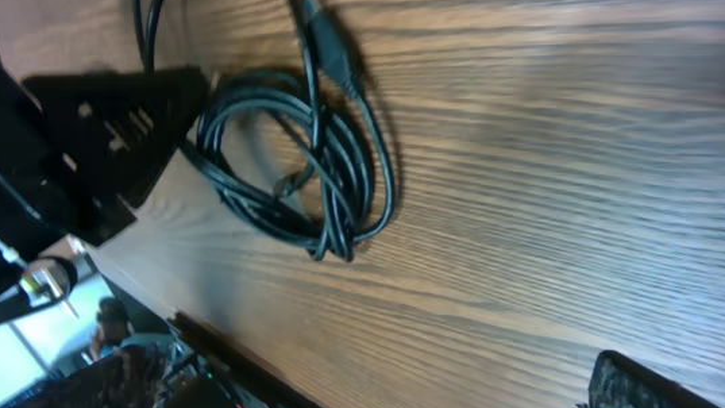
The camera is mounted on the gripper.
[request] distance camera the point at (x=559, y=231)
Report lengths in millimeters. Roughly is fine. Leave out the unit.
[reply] 156
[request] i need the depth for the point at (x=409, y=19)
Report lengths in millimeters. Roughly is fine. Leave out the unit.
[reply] 157
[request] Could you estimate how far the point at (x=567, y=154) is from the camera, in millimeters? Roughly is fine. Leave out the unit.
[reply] 140
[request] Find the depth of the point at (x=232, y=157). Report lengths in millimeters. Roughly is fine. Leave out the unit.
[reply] 294
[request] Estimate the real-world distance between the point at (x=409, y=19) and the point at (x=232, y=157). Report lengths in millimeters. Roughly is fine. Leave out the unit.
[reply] 175
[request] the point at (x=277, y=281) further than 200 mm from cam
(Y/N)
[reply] Y
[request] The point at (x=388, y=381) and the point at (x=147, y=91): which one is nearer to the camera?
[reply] point at (x=147, y=91)
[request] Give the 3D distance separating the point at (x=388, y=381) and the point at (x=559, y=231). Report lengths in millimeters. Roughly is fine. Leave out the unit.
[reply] 189
